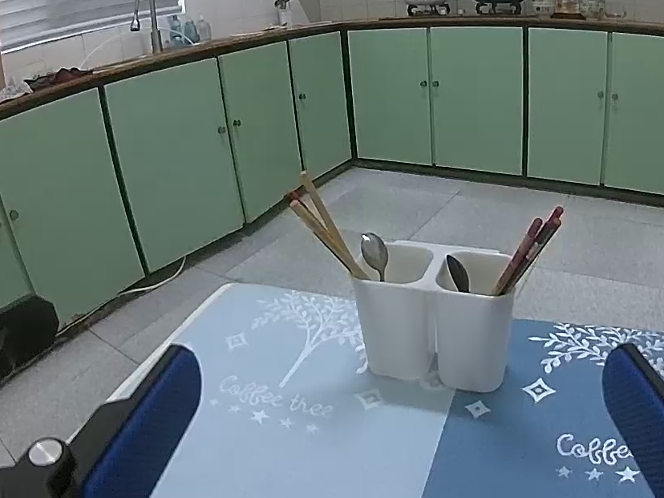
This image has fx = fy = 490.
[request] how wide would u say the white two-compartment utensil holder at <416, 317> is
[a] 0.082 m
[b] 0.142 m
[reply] [b]
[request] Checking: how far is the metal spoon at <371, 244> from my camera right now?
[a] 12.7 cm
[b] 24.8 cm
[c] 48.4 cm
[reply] [c]
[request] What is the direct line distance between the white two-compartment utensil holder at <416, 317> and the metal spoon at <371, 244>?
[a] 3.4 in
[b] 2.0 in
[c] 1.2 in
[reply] [a]
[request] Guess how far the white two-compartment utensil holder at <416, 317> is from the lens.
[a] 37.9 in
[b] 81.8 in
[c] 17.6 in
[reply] [c]
